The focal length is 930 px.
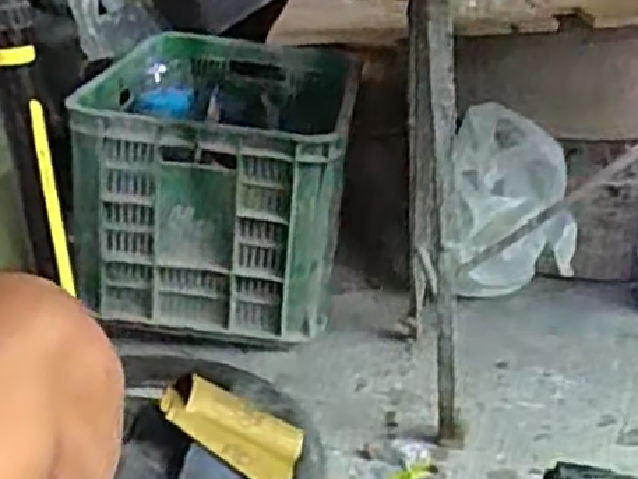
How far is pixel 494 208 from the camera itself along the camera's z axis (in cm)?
125.5

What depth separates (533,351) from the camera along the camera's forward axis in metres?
1.233

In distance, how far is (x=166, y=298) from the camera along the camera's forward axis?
4.229 feet

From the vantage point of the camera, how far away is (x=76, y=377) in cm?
48.6

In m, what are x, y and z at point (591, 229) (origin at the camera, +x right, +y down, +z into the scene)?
(0.404, -0.015, 1.369)

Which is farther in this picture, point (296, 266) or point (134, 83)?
point (134, 83)

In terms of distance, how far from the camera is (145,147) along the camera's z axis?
1.220m

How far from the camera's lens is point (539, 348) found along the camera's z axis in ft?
4.055

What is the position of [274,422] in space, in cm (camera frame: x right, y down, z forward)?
(-4.9, 20.1, 102.0)

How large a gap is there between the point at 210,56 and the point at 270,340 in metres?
0.666

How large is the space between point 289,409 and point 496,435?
0.242 meters

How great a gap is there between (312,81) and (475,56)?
0.450m

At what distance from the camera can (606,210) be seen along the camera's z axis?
133.9 centimetres

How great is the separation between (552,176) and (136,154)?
570 mm

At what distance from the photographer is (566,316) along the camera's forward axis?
52.07 inches

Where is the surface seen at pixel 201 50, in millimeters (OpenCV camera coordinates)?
(-217, -348, 1719)

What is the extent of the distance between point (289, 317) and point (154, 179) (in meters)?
0.258

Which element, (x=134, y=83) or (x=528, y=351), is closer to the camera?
(x=528, y=351)

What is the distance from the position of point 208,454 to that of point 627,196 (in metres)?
0.721

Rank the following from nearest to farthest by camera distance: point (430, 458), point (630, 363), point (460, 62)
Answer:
point (430, 458) → point (630, 363) → point (460, 62)

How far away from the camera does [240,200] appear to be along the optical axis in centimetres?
121.8

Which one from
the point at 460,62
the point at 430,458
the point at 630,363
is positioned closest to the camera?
the point at 430,458

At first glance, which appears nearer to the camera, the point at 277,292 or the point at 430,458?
the point at 430,458
